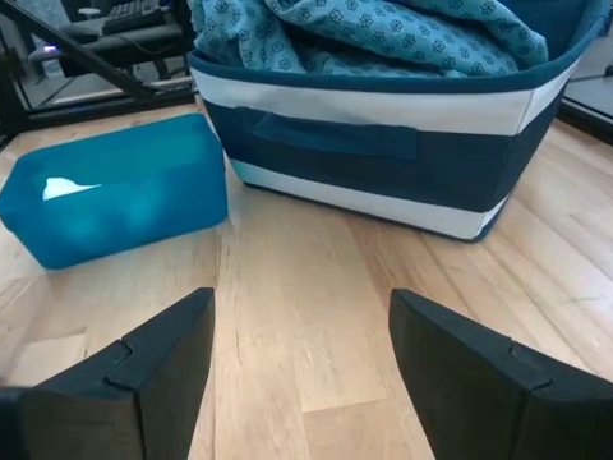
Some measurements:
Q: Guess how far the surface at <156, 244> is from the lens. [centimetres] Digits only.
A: 35.7
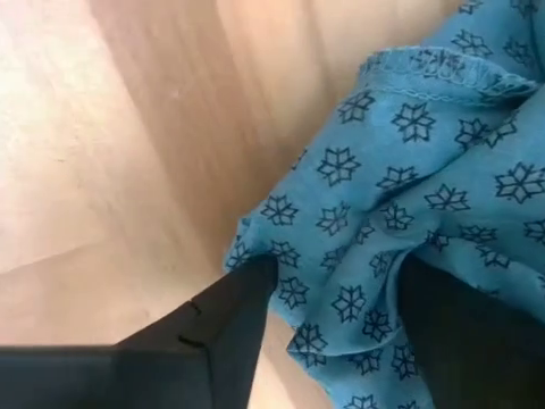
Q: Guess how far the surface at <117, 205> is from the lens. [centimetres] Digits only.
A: 9.3
